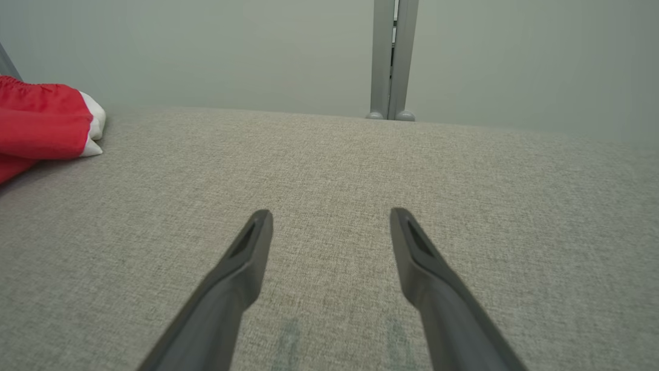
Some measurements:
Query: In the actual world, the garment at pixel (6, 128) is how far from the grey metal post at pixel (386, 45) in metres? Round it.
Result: Roughly 0.49 meters
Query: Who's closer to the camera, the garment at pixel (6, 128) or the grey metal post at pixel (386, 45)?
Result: The garment
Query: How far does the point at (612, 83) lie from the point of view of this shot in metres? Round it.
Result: Roughly 0.46 meters
